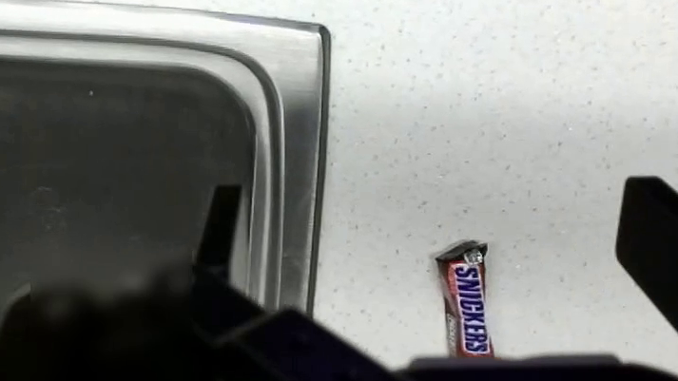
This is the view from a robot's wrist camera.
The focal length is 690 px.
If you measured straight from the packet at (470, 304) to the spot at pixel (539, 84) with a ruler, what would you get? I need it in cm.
Just about 16 cm.
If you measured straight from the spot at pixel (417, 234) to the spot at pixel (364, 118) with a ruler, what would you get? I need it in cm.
Just about 10 cm.
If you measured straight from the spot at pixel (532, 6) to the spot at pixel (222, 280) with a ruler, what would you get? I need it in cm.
Just about 41 cm.
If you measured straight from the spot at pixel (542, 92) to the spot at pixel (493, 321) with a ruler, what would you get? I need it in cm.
Just about 18 cm.
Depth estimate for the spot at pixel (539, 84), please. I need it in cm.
Around 49 cm.
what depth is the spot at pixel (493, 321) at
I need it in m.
Maybe 0.55 m.
